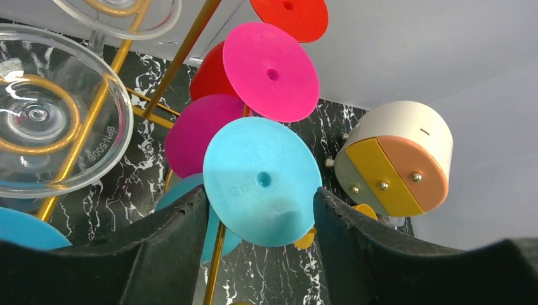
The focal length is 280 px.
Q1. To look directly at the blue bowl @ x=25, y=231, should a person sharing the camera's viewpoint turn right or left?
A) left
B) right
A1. A

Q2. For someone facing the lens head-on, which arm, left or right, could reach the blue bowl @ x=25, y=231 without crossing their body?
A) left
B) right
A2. B

